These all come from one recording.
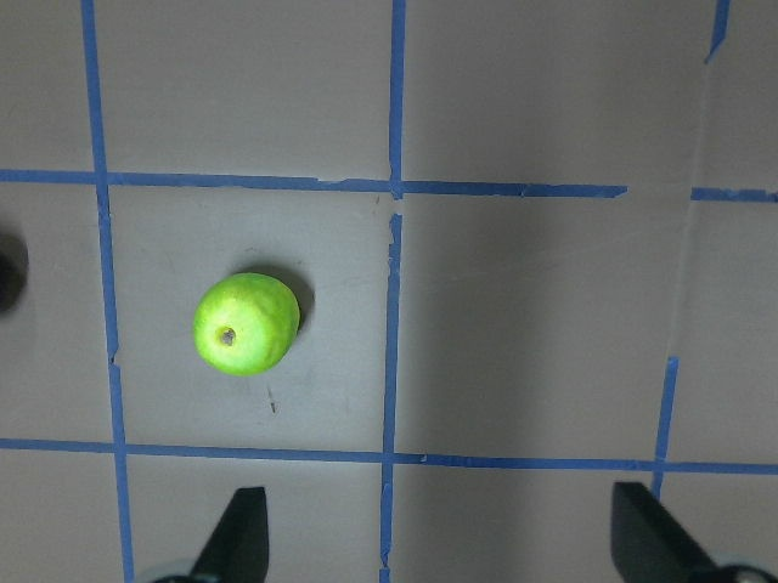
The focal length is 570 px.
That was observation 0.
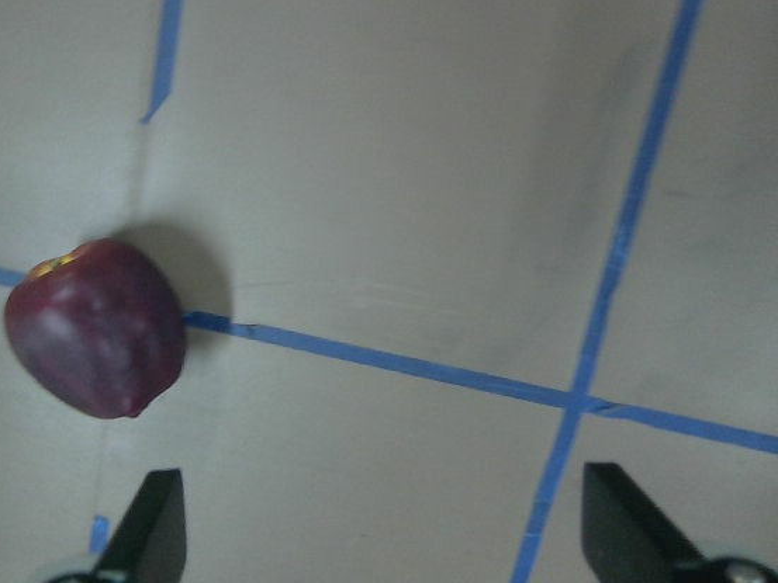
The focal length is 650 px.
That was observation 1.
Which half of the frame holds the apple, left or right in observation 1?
left
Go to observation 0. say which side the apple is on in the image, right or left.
left
